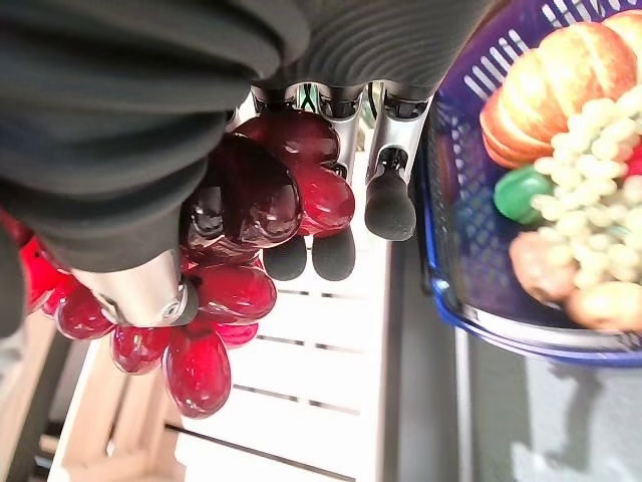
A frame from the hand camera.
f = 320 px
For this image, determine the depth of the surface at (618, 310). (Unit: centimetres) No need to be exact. approx. 35cm
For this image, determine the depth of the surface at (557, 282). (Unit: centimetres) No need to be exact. approx. 39cm
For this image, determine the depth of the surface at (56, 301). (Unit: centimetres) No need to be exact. approx. 11cm
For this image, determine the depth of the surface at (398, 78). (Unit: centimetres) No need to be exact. approx. 10cm
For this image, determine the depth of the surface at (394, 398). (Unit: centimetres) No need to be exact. approx. 31cm
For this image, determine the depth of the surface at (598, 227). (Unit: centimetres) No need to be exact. approx. 36cm
